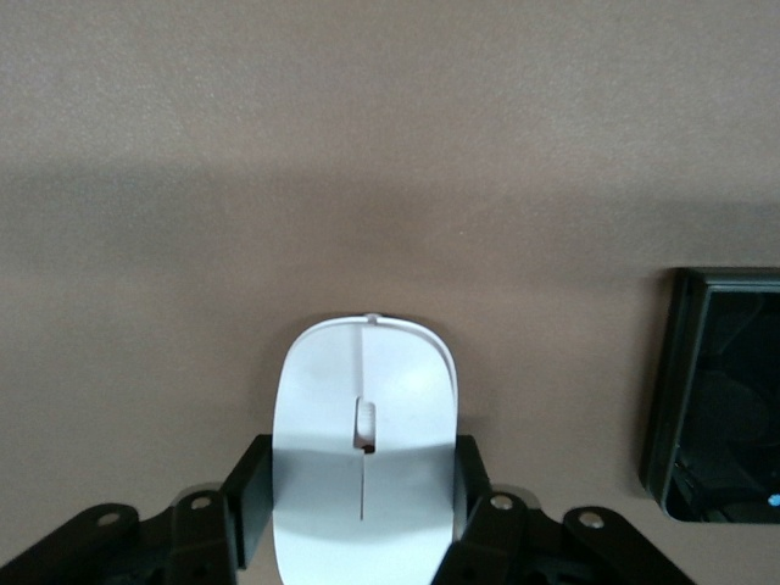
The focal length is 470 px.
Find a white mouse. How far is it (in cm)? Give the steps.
Location: (367, 401)
Edges: (273, 449), (453, 449)
Span in the image = 453 − 273 = 180 px
Real span ≈ 5.5 cm
Distance = focal length × real span / span in the image = 470 × 5.5 / 180 = 14.4 cm
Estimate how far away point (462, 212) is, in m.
0.139
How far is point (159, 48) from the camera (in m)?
0.129
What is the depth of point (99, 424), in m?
0.160
